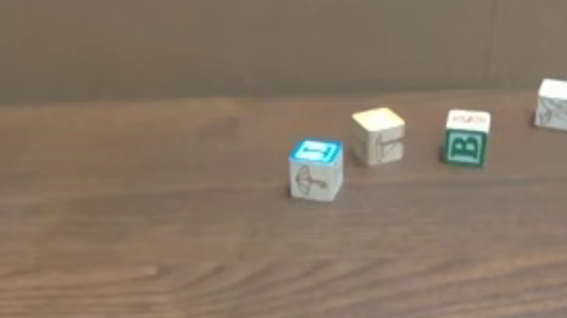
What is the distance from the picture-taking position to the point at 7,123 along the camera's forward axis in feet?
1.988

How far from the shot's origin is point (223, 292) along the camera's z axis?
381 mm

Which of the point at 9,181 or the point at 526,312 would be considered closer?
the point at 526,312

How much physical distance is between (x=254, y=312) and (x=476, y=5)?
14.43 inches

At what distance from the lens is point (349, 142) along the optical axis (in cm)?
53.6

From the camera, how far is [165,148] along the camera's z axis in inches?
21.52

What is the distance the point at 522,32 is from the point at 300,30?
199 mm

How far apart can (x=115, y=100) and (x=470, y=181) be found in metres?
0.339

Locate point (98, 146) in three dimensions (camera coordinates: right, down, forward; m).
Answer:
(-0.149, -0.010, 0.553)

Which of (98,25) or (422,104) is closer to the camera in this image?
(422,104)

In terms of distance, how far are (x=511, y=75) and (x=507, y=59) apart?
17mm

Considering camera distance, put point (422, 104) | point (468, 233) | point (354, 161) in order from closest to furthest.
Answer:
point (468, 233), point (354, 161), point (422, 104)

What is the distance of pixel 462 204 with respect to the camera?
0.447m

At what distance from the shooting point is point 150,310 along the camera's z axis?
370 millimetres

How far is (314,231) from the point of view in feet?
1.407

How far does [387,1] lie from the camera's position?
598 millimetres

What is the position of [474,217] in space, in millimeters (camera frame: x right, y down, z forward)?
(124, 38, 433)

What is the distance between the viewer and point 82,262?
1.357ft

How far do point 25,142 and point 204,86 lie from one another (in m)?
0.173

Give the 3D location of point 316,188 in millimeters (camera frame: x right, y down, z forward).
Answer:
(23, 20, 458)

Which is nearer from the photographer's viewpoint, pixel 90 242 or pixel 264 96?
pixel 90 242

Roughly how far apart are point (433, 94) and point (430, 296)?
0.287 metres

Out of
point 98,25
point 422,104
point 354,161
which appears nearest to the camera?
point 354,161
